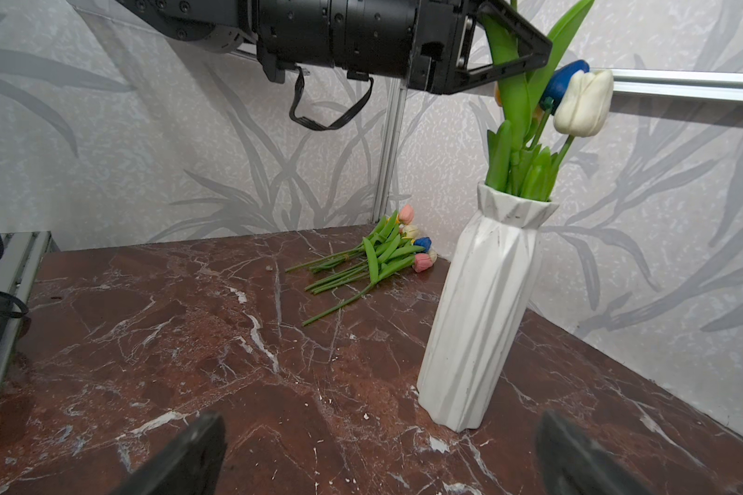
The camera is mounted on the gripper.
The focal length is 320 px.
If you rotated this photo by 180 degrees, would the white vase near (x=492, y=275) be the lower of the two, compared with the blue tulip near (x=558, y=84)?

no

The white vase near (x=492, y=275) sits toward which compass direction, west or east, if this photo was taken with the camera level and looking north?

east

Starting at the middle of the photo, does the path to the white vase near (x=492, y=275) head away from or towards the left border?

away from

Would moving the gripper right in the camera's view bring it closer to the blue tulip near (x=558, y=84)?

yes

